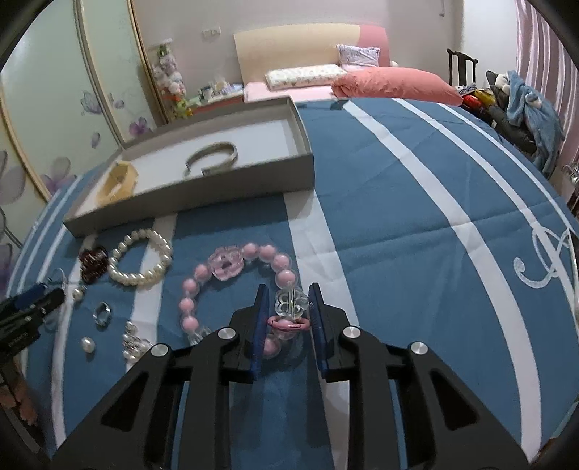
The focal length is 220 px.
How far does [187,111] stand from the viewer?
166.6 centimetres

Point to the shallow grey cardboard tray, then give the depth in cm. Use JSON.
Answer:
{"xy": [203, 195], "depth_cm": 18.5}

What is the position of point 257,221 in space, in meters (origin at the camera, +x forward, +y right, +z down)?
(0.176, -0.025, -0.011)

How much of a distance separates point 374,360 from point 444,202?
170 millimetres

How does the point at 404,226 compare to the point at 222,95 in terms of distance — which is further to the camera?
the point at 222,95

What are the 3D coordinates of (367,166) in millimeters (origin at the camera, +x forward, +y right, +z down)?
(208, 79, -69)

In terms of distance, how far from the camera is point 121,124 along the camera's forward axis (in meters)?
1.13

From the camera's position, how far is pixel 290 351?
4.34 inches

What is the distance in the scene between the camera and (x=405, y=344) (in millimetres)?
102

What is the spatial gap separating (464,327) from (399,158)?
18.3cm

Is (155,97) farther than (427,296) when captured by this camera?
Yes

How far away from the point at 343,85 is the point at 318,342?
1.40 metres

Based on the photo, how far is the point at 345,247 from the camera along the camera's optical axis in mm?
150

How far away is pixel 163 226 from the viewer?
0.615 ft

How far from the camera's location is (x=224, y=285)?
142 millimetres

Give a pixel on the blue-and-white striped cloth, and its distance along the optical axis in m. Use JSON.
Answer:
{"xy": [398, 217], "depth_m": 0.161}

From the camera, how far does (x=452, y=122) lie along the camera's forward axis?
0.29 metres

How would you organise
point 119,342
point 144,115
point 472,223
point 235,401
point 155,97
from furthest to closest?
point 155,97
point 144,115
point 472,223
point 119,342
point 235,401

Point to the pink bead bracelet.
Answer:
[232, 286]
